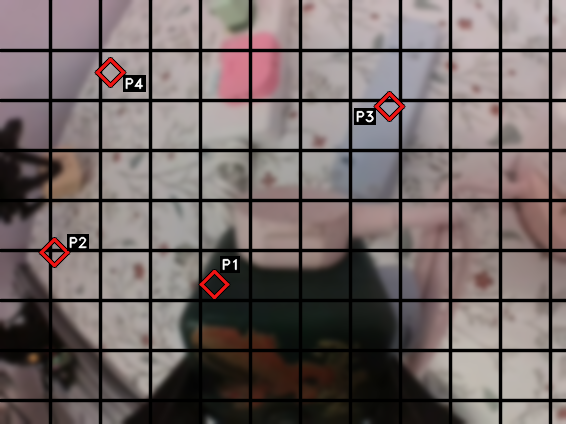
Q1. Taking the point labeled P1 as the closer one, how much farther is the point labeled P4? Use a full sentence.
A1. In this image, the point labeled P4 is behind the point labeled P1 by roughly 13.7in.

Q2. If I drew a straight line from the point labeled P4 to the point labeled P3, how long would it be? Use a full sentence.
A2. The estimated distance from the point labeled P3 to the point labeled P4 is 18.2in.

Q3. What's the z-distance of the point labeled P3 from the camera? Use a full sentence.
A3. The range from the camera to the point labeled P3 is 8.1in.

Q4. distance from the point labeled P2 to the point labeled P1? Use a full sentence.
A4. Between the point labeled P2 and the point labeled P1, the distance is 18.7in.

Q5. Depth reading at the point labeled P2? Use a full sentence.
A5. Relative to the camera, the point labeled P2 sits at a depth of 15.3in.

